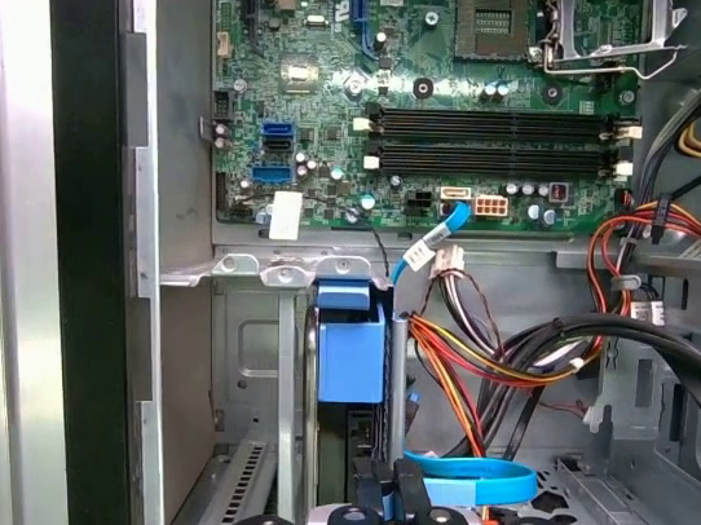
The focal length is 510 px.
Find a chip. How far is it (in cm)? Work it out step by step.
Location: (490, 25)
Opposite edges: (457, 22), (528, 22)
Size in the image = 528 − 457 = 71 px
Physical size ≈ 4.1 cm
Distance = focal length × physical size / size in the image = 510 × 4.1 / 71 = 29.5 cm
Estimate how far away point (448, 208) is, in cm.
29.6
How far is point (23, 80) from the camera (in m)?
0.31
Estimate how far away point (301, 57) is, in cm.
29.3
